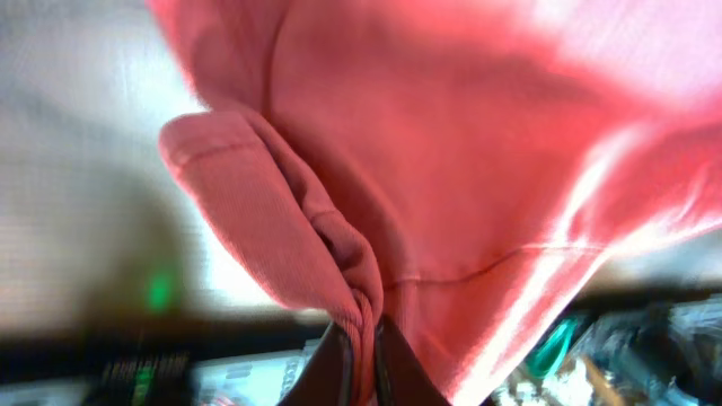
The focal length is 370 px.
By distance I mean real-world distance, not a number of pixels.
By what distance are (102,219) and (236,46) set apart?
0.112m

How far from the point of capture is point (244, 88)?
15.8 centimetres

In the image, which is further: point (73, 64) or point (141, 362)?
point (141, 362)

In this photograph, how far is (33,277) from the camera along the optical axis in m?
0.189

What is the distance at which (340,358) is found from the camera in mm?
69

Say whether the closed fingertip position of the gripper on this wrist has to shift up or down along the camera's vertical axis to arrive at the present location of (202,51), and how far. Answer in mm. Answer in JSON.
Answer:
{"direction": "up", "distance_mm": 95}

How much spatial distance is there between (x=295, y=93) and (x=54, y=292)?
173 mm

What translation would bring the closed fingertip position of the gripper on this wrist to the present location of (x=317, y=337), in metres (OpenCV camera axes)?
(-0.035, 0.070, 0.189)

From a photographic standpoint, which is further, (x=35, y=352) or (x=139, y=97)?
(x=35, y=352)

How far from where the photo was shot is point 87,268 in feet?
0.642

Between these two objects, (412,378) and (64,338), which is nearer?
(412,378)

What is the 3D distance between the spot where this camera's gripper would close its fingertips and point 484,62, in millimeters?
141

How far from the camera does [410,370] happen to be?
64 millimetres

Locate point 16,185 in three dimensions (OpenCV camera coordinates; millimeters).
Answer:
(-154, -8, 161)

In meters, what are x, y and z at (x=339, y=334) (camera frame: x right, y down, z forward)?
(-0.005, 0.028, 0.079)

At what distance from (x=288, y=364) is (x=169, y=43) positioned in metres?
0.208

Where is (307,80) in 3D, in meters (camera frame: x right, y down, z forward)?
(-0.025, -0.054, 0.162)

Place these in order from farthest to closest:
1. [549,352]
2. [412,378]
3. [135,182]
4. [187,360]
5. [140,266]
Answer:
[549,352]
[187,360]
[140,266]
[135,182]
[412,378]

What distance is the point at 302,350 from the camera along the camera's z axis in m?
0.257

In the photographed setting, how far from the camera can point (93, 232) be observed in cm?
18.5

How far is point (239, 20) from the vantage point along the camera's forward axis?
0.145m

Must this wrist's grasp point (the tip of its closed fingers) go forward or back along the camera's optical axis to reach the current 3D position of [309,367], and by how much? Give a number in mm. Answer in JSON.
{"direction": "back", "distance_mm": 29}

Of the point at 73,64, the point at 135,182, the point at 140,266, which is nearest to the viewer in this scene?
the point at 73,64

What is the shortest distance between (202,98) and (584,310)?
0.408 meters

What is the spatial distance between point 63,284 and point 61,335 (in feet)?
0.141

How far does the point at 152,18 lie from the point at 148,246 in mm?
117

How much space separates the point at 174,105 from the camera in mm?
161
